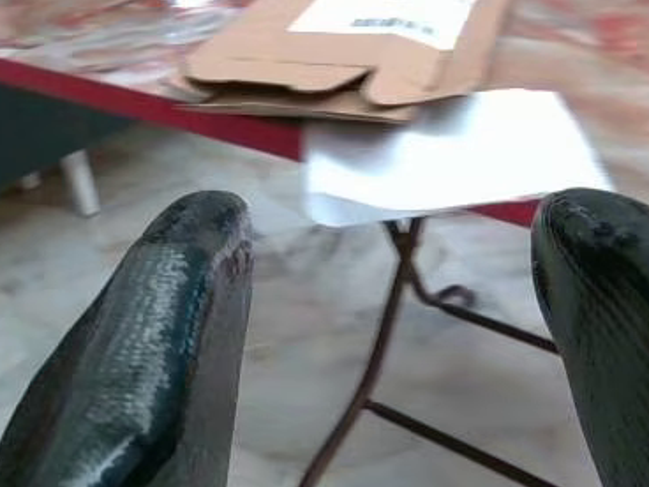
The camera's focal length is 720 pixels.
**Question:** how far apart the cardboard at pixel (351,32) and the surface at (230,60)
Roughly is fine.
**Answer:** The vector from the cardboard at pixel (351,32) to the surface at (230,60) has a length of 8 cm.

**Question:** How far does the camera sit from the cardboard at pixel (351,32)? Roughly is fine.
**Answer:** Seen from the camera, the cardboard at pixel (351,32) lies at a depth of 42 cm.

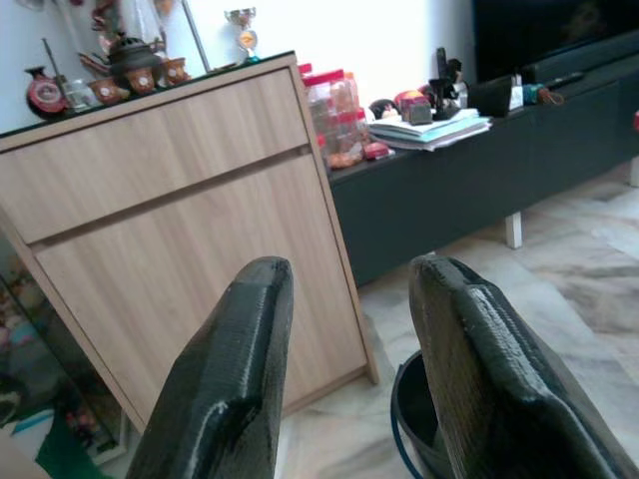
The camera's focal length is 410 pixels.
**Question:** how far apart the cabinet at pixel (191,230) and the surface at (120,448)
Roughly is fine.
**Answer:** The vector from the cabinet at pixel (191,230) to the surface at (120,448) has a length of 74 cm.

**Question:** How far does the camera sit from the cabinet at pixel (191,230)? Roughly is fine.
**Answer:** Seen from the camera, the cabinet at pixel (191,230) lies at a depth of 84 cm.

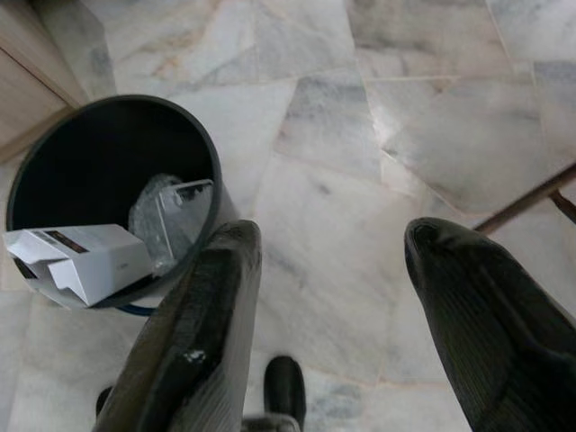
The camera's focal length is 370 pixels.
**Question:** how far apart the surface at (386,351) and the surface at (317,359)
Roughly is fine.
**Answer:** The vector from the surface at (386,351) to the surface at (317,359) has a length of 13 cm.

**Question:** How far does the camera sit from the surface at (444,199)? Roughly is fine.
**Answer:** Seen from the camera, the surface at (444,199) lies at a depth of 74 cm.

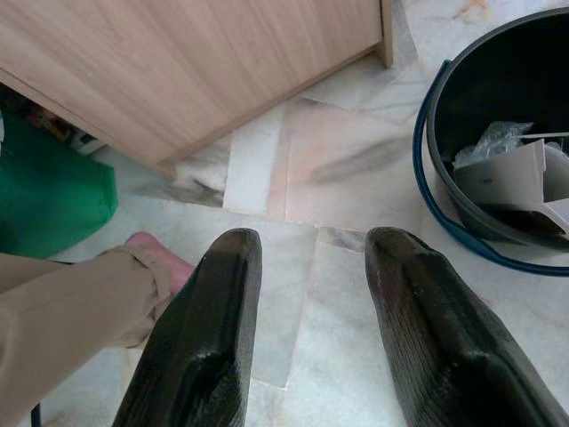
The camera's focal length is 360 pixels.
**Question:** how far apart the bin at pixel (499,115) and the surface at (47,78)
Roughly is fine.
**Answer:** The vector from the bin at pixel (499,115) to the surface at (47,78) has a length of 72 cm.

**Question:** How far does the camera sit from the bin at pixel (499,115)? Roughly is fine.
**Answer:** Seen from the camera, the bin at pixel (499,115) lies at a depth of 60 cm.

